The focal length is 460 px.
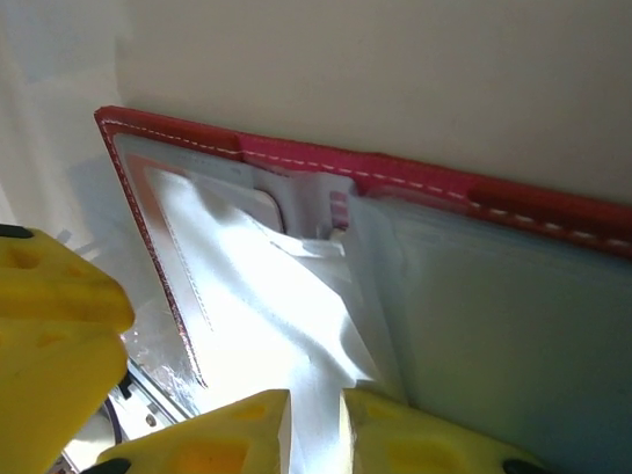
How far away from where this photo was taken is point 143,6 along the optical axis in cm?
8.7

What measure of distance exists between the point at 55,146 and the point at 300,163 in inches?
5.79

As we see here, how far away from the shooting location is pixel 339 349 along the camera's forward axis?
0.087 meters

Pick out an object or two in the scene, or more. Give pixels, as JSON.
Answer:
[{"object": "crumpled clear sleeve", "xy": [280, 306]}]

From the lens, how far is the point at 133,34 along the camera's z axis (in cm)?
9.5

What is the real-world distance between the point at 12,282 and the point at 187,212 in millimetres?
52

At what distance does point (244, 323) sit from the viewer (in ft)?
0.381

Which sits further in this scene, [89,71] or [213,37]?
[89,71]

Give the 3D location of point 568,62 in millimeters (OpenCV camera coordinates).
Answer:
(23, -16, 42)

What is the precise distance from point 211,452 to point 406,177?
0.052 meters

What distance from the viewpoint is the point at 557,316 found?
53 mm

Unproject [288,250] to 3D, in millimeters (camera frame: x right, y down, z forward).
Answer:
(-5, 3, 82)

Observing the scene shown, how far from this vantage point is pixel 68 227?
229 millimetres

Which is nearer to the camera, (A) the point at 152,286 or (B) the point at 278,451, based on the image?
(B) the point at 278,451

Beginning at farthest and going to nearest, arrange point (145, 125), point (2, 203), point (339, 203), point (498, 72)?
point (2, 203)
point (145, 125)
point (339, 203)
point (498, 72)

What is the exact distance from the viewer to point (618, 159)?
4.3cm

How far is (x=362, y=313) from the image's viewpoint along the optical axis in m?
0.076

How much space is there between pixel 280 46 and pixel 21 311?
0.324ft
